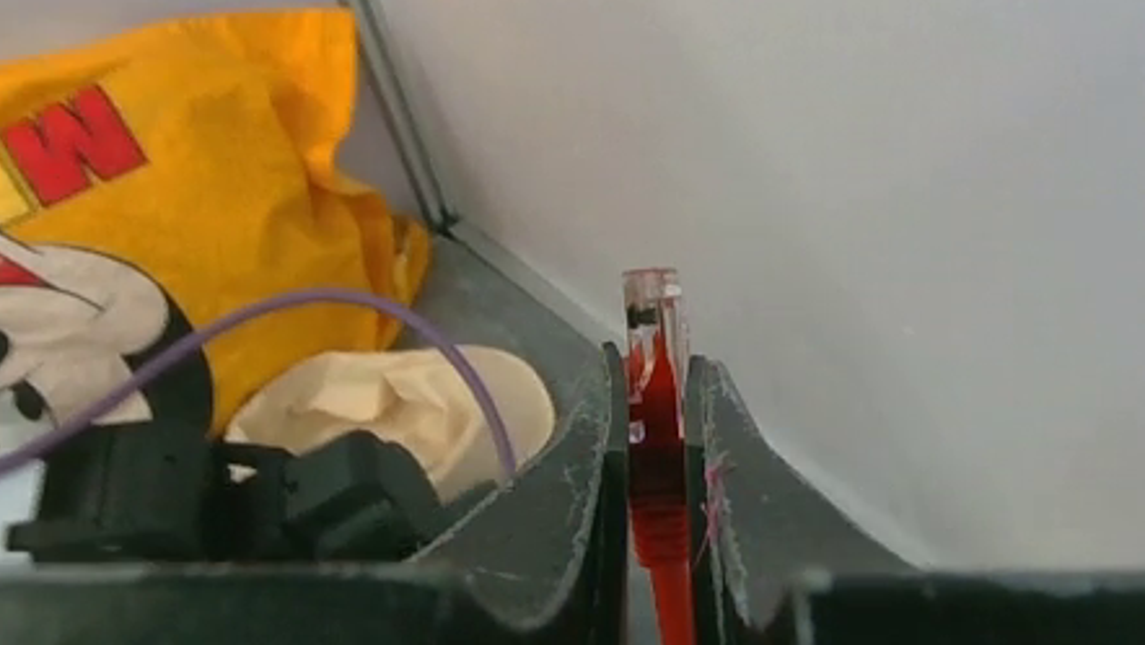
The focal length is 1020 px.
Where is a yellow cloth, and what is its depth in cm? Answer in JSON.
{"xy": [68, 208], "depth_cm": 71.8}
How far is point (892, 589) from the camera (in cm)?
3.4
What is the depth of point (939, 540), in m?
0.66
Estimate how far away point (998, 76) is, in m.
0.42
